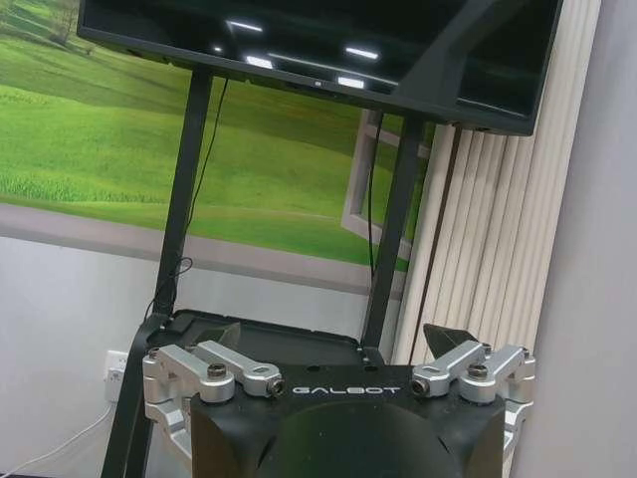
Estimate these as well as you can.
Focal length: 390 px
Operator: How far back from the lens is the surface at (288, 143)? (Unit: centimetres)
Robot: 104.2 cm.
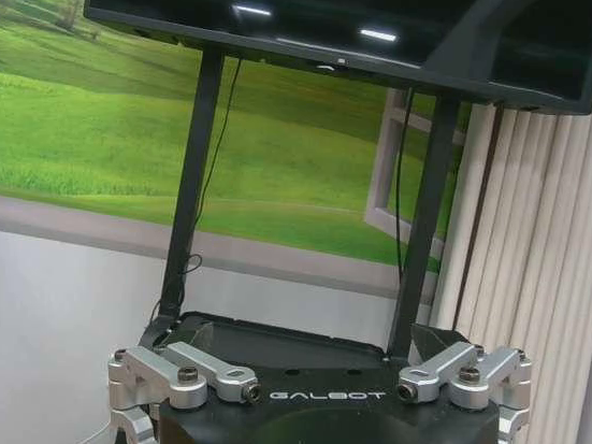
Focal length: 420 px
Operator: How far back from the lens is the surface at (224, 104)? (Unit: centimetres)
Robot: 101.5 cm.
